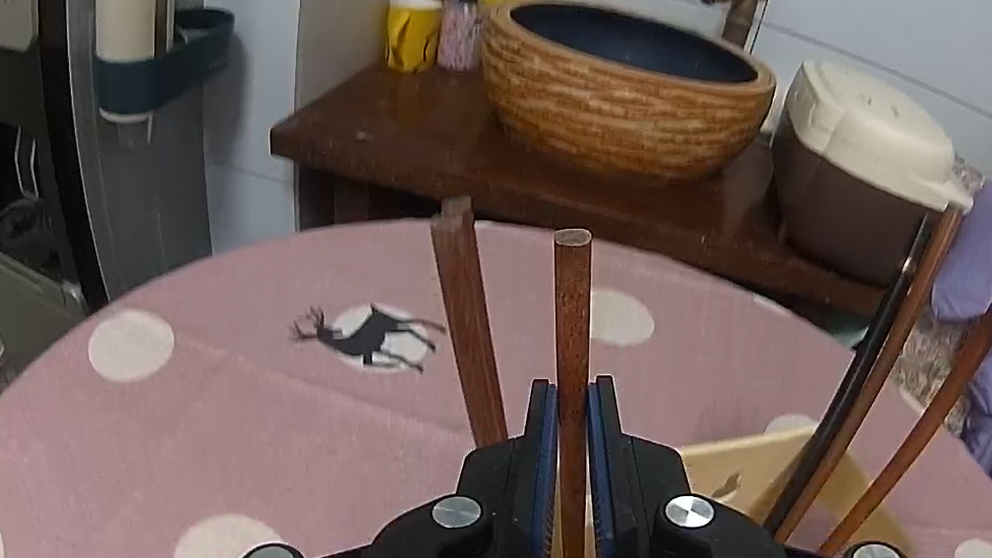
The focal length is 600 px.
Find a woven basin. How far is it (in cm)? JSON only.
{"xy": [629, 95], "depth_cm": 60.9}
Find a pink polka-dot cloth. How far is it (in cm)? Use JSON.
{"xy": [177, 449], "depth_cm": 29.0}
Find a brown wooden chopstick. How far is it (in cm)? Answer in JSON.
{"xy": [571, 329], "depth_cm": 11.8}
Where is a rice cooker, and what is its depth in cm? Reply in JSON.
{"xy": [855, 172], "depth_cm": 56.0}
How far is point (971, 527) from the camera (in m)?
0.359
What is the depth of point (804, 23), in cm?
93.8
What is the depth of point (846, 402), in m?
0.206
